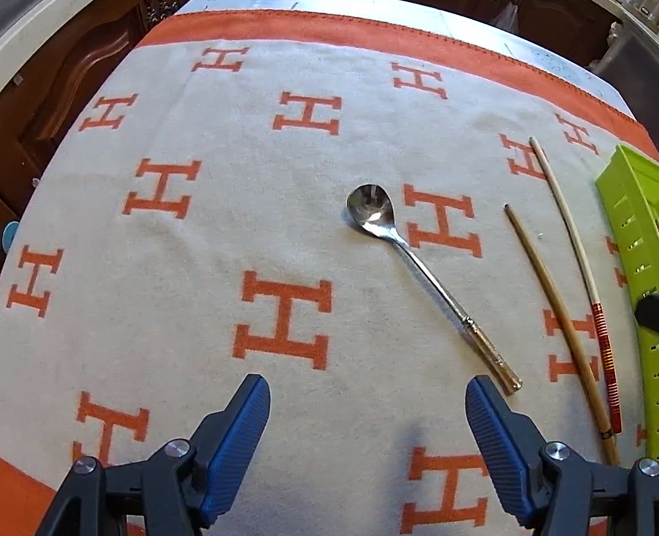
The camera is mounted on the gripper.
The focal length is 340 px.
Q: how far point (x=238, y=103) from point (x=540, y=315)
Answer in cm.
A: 25.2
Q: farther from camera: point (x=238, y=103) than point (x=540, y=315)? True or false?
A: True
Q: How far is point (x=396, y=473) from me, looking through this camera (cm)?
A: 13.8
Q: Depth estimate for point (x=447, y=84), please. Answer in cm.
A: 26.3
Q: Need depth of point (x=226, y=194) from the camera. Answer in cm.
A: 19.5
Q: Which is nearer to the camera, would you say: point (x=399, y=474) or point (x=397, y=128)?
A: point (x=399, y=474)
Q: Point (x=447, y=84) and point (x=397, y=128): distance (cm)?
A: 9.1
